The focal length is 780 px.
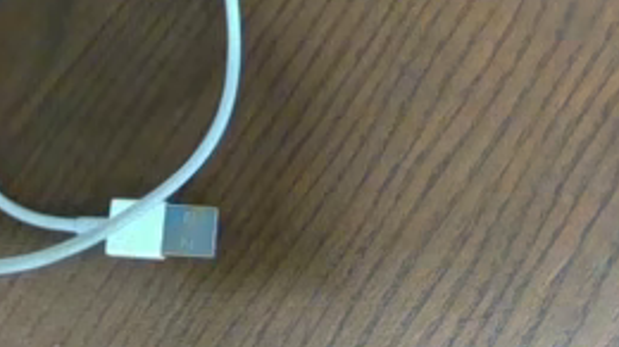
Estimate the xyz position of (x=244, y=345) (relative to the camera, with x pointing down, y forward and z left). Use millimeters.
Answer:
(41, 182, 16)

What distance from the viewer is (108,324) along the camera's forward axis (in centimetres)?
18.2

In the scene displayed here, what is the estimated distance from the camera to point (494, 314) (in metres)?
0.183

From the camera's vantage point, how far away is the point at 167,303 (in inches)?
7.21

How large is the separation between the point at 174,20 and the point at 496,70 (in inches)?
3.13

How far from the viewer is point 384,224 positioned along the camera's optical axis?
18.5cm

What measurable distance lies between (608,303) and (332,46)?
0.287 ft

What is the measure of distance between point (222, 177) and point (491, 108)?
6.6cm

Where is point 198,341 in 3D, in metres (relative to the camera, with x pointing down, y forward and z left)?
(0.040, 0.182, 0.027)

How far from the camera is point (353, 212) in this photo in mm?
186

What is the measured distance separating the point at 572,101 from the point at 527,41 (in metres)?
0.018

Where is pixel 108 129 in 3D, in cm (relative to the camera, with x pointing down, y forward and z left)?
(-1.1, 18.8, 5.0)

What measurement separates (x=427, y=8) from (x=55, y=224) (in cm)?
10.4

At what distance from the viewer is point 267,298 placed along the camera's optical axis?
7.21 inches

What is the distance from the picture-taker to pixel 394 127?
0.188 meters

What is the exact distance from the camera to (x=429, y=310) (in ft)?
0.600

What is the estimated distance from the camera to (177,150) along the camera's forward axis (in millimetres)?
187

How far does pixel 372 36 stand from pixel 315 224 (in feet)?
0.157
